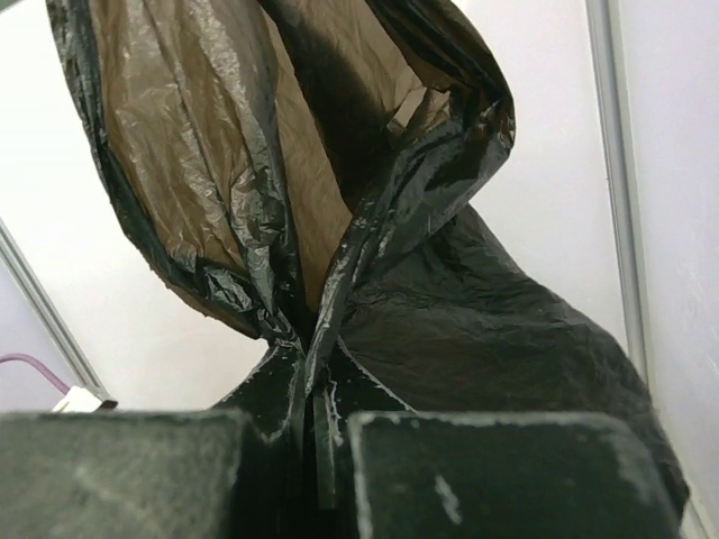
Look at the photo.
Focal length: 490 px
Query: The spot at (x=66, y=203) and the spot at (x=285, y=383): which is further from the camera? Tell me briefly.
Result: The spot at (x=66, y=203).
Query: Tell me the distance from the viewpoint to the spot at (x=489, y=440). Tell me briefly.
Result: I'd say 0.033 m.
Query: In this picture, how far from the camera is the spot at (x=243, y=249)? Tell me briefly.
Result: Close to 0.117 m.
Query: What's the spatial distance between the spot at (x=285, y=383) and the spot at (x=66, y=203)? Tell me briefly.
Result: I get 1.069 m.
